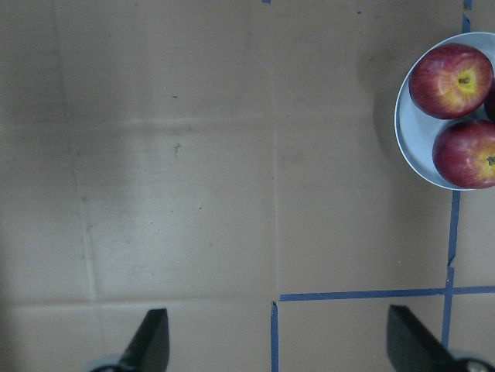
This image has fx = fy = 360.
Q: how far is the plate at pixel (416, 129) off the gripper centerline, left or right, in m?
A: My estimate is 0.189 metres to the right.
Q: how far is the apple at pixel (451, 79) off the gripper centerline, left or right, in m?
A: My estimate is 0.192 metres to the right.
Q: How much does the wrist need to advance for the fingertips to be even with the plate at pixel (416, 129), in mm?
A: 287 millimetres or so.
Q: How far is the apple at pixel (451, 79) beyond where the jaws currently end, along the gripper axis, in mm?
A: 221 millimetres in the pointing direction.
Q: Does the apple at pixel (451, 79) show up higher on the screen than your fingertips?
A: Yes.
